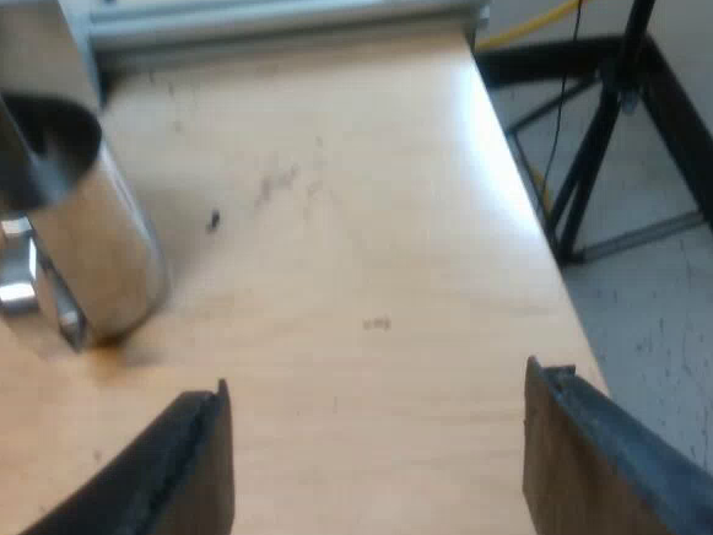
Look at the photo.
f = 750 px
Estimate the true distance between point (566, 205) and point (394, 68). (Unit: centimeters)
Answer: around 70.9cm
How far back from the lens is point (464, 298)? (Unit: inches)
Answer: around 13.8in
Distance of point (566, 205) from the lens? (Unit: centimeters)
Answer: around 110.7cm
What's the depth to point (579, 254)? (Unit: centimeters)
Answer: around 129.0cm
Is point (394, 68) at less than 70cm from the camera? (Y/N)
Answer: Y
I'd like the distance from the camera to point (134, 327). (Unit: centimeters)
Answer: around 34.6cm
